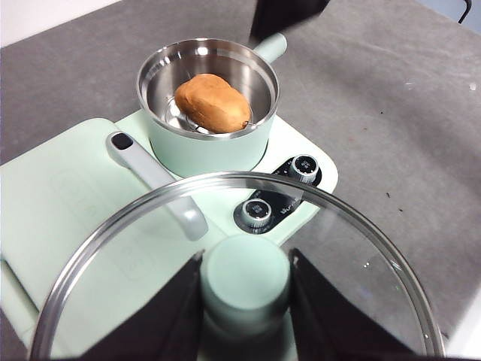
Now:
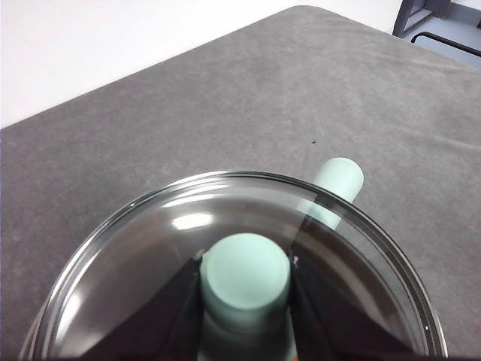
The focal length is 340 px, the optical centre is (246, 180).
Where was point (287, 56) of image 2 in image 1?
out of view
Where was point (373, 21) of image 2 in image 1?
out of view
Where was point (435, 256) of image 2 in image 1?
[336, 106]
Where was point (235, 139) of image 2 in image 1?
[225, 36]
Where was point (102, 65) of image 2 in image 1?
out of view
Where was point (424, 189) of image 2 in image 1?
[342, 72]
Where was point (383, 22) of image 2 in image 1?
out of view
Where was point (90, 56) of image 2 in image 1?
out of view
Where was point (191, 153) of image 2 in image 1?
hidden
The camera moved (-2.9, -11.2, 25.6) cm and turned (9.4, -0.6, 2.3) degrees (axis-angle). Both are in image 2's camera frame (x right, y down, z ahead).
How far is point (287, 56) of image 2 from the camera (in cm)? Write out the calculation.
In image 1: out of view, so can't triangulate
Depth by eye ~ 59.0 cm
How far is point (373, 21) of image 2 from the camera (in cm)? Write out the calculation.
In image 1: out of view, so can't triangulate
Depth by eye ~ 111.2 cm
